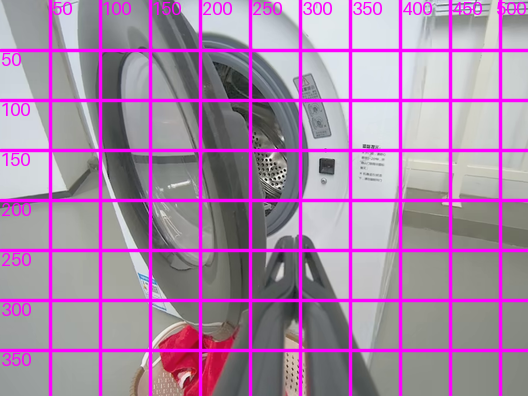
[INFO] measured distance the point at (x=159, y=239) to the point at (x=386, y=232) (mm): 384
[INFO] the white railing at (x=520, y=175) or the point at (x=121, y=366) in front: point at (x=121, y=366)
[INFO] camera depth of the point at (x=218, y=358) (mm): 484
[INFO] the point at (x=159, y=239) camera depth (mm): 519
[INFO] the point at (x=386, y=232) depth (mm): 357
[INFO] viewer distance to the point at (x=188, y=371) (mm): 500
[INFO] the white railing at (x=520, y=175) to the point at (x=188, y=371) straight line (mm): 1200
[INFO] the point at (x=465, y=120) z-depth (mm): 973
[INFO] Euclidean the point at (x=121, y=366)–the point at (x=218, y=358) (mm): 300
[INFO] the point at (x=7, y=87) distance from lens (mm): 1429
